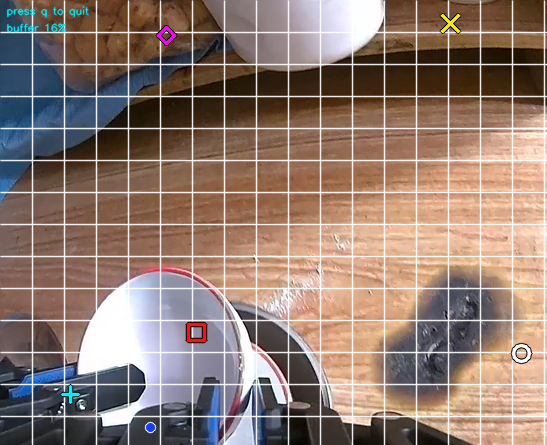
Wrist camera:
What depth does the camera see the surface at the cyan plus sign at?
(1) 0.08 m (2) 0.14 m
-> 2
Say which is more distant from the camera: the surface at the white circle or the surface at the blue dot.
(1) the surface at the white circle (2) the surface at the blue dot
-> 1
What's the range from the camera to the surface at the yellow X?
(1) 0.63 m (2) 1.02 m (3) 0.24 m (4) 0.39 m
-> 3
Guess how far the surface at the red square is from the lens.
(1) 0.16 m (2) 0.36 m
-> 1
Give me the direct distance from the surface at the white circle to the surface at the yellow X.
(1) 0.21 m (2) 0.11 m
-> 1
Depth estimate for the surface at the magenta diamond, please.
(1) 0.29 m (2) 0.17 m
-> 1
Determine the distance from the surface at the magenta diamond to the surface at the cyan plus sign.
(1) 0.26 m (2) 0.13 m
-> 1
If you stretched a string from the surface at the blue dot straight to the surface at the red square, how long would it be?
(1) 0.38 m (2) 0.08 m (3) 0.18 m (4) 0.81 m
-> 2
